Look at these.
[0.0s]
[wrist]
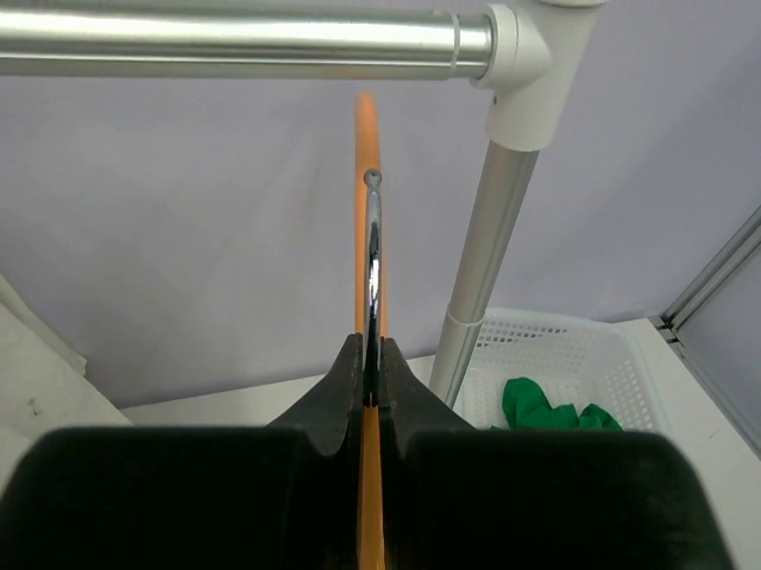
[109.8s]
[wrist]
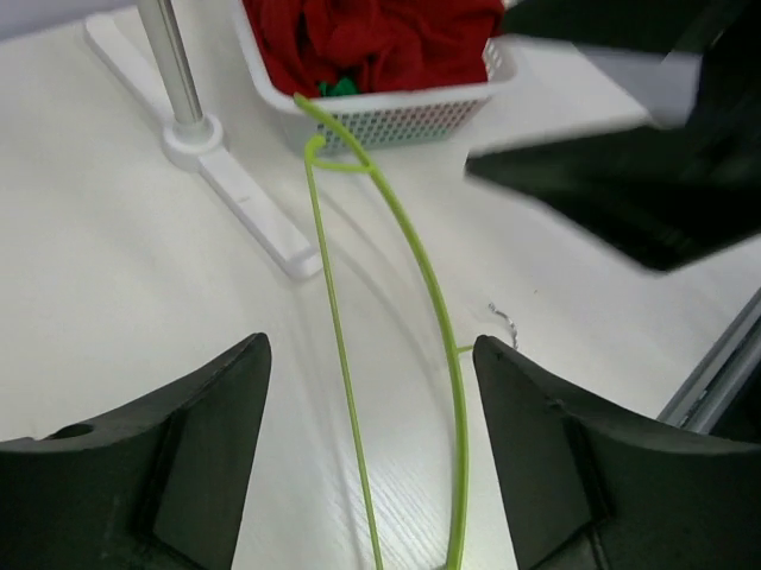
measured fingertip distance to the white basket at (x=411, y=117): 0.348 meters
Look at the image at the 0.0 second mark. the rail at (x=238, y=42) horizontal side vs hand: left
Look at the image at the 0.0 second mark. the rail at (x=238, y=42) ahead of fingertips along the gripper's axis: 0.051 meters
